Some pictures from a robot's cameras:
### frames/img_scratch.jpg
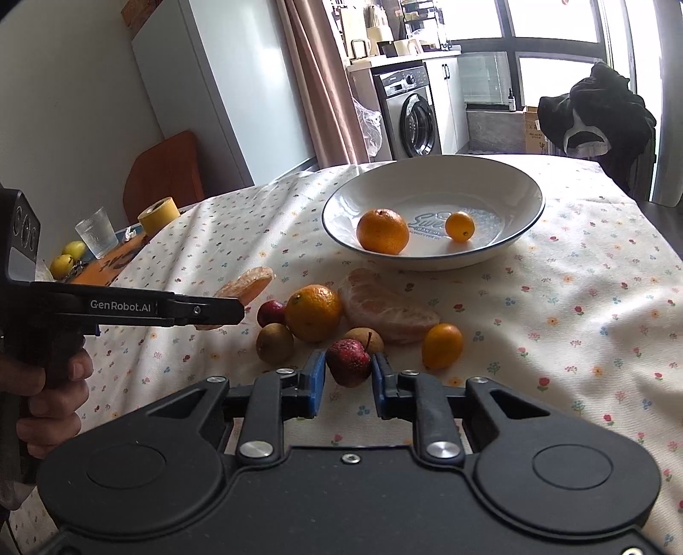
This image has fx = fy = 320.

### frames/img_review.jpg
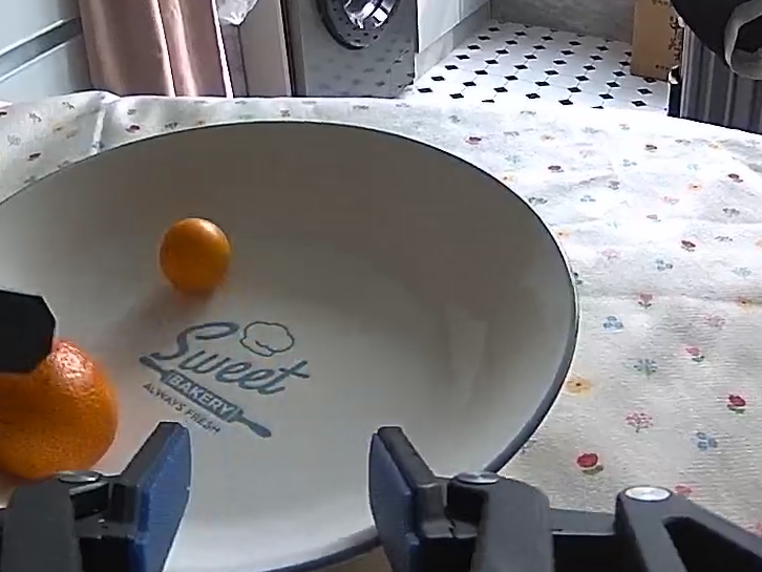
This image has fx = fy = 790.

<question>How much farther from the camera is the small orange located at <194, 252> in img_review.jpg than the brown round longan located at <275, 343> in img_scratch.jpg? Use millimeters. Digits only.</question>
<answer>67</answer>
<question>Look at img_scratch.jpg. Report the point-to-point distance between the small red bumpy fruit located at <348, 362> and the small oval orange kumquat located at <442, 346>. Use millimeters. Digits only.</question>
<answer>70</answer>
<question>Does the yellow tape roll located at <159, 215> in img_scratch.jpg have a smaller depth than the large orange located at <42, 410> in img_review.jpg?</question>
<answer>No</answer>
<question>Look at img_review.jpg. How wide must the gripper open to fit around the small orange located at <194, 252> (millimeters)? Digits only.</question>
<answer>25</answer>
